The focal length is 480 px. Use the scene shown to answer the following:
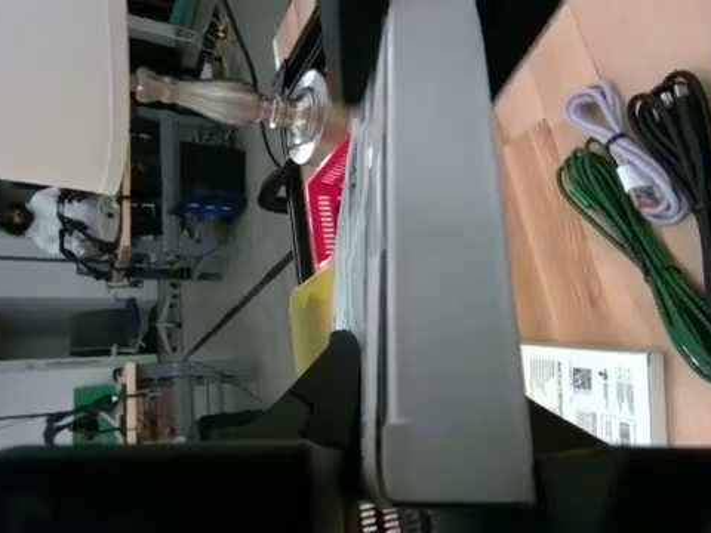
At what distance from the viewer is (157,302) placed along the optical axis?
4.864 metres

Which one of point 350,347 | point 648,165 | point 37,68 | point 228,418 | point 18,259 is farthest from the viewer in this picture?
point 18,259

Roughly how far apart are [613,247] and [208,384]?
3.151m

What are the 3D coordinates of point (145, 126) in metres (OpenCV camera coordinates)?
(-1.664, -1.110, 3.776)

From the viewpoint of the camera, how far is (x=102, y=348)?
4541 mm

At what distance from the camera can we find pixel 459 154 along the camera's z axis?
6.3 cm

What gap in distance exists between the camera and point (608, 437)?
11.33 inches

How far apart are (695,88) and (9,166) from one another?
0.579m

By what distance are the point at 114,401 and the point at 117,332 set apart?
79.09 inches

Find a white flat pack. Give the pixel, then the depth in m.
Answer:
(442, 222), 0.061 m

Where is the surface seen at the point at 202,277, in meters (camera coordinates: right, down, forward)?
(-1.334, 0.097, 4.152)

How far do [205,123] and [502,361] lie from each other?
4134mm

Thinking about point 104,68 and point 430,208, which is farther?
point 104,68

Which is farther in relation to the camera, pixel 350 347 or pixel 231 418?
pixel 231 418

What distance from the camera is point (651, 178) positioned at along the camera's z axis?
27.0 centimetres

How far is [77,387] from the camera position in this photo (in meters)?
4.115

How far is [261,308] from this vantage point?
3.260m

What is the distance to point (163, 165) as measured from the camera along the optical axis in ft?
11.518
